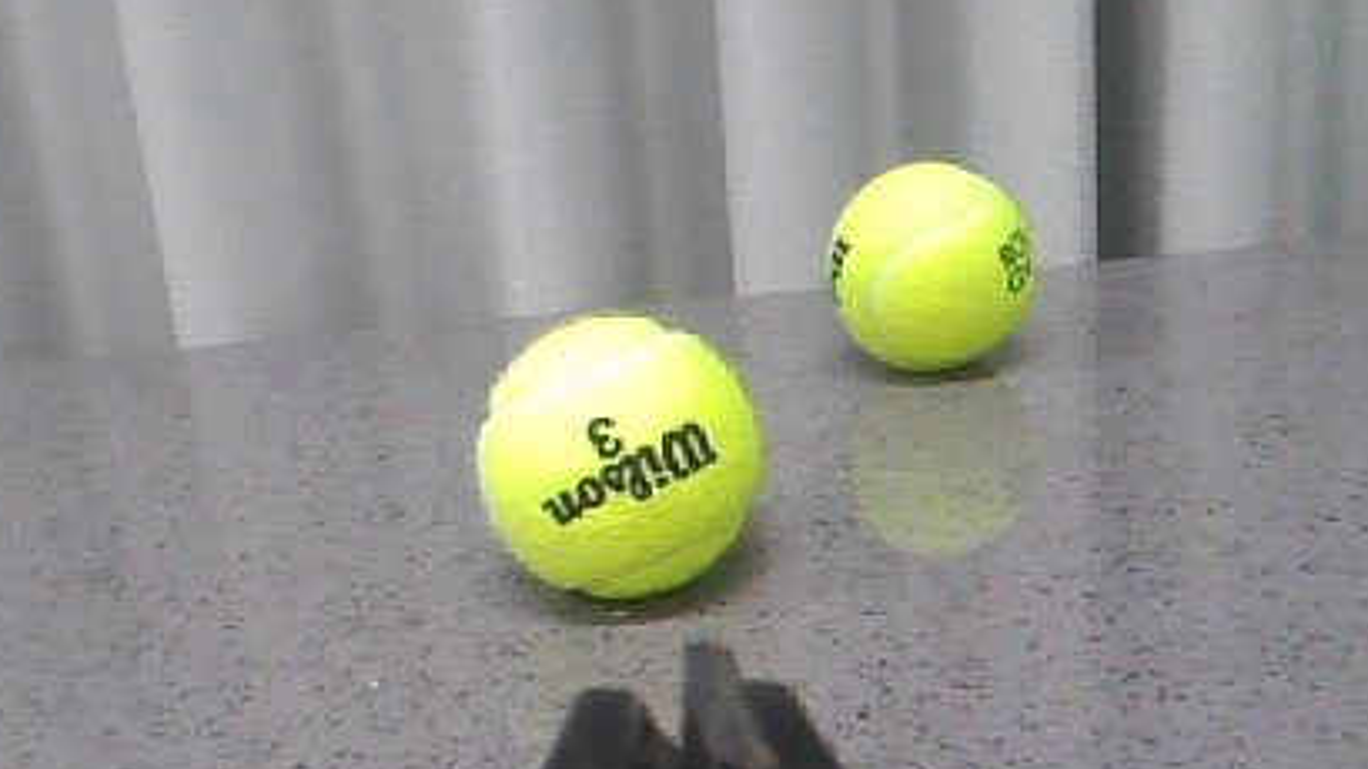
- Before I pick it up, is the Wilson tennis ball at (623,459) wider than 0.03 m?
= yep
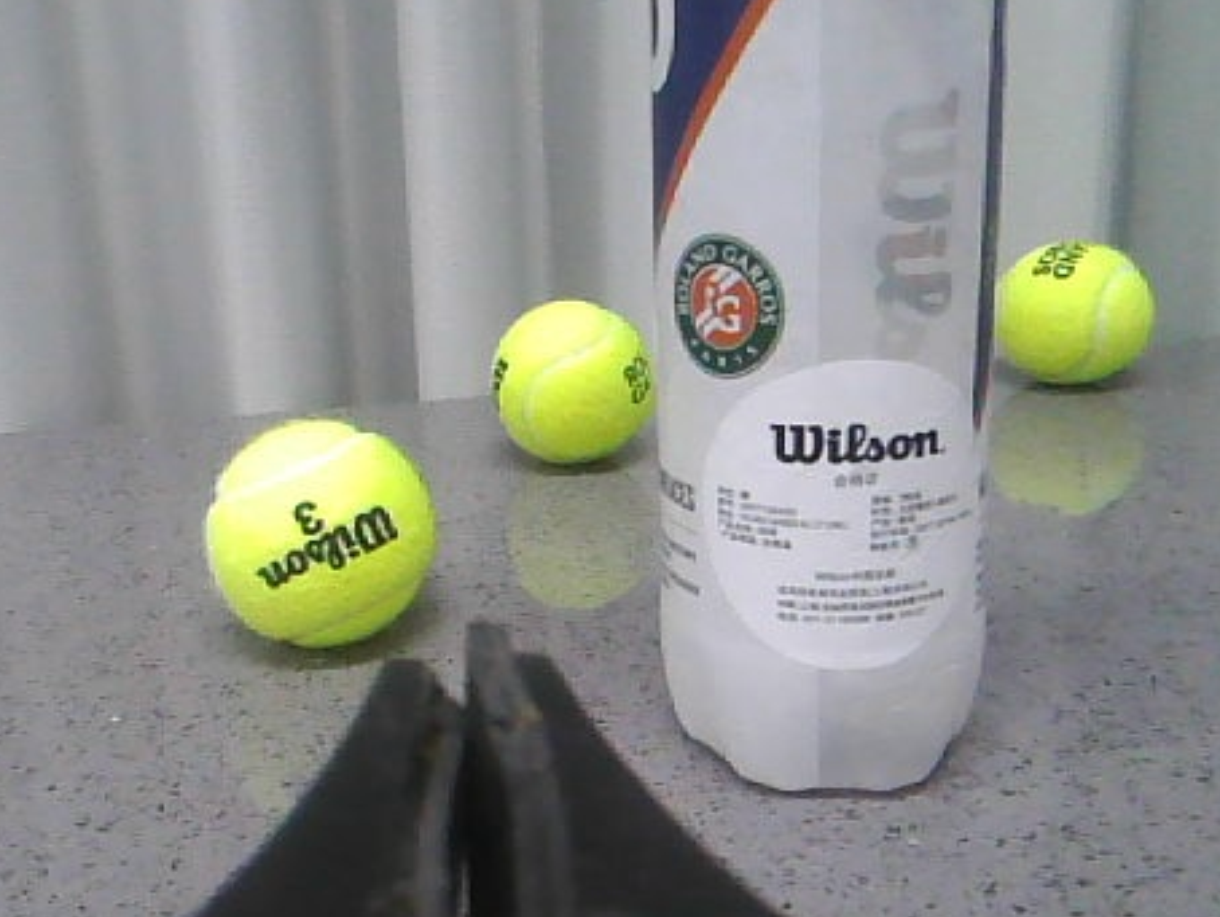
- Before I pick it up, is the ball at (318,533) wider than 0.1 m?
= nope
